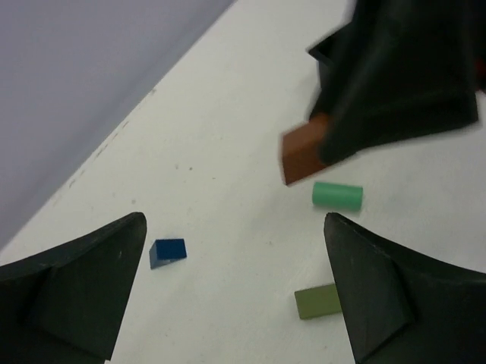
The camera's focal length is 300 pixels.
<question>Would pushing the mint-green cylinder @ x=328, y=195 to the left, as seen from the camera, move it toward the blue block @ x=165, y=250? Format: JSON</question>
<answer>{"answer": "yes"}</answer>
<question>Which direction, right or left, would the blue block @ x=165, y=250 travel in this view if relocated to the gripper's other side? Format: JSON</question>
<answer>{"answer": "right"}</answer>
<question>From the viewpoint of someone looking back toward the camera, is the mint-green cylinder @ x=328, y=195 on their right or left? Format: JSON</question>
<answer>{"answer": "left"}</answer>
